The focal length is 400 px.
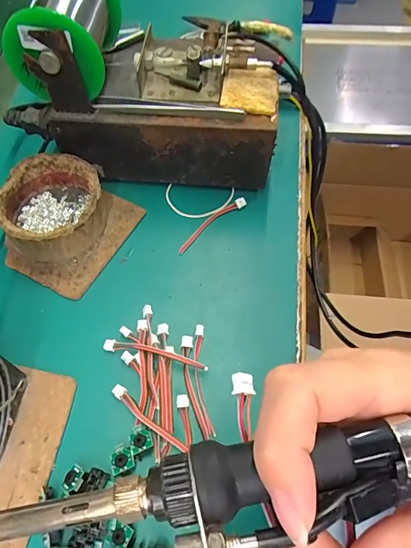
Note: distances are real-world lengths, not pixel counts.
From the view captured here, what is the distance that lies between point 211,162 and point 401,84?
949 mm

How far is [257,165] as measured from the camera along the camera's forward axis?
0.327m

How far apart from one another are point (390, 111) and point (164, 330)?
38.80 inches

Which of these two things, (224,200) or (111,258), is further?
(224,200)

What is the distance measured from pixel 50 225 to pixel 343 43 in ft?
3.685

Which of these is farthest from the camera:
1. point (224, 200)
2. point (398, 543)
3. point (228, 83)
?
point (224, 200)

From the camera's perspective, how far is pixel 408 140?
3.032ft

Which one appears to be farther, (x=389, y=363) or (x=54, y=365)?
(x=54, y=365)

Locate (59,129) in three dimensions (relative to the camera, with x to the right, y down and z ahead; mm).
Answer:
(-117, -116, 310)

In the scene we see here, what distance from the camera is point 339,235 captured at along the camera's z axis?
123.5 cm

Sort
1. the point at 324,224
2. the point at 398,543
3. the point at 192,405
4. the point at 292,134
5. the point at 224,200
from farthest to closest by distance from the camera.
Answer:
the point at 324,224 → the point at 292,134 → the point at 224,200 → the point at 192,405 → the point at 398,543

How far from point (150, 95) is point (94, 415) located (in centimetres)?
24.5

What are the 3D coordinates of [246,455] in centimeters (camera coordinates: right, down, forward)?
(1.2, 5.6, 12.2)

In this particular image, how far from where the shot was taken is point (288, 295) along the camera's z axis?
0.311 meters

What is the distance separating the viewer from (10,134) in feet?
1.222

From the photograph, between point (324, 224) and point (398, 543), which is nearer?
point (398, 543)

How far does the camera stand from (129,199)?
34.7 centimetres

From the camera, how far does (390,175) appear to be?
1019mm

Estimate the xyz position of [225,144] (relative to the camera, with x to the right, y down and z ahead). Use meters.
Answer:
(0.015, -0.100, 0.312)

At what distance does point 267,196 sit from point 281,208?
1.6cm

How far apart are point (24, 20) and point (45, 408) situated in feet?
0.837

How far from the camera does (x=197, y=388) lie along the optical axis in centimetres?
26.9

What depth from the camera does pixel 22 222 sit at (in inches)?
12.70
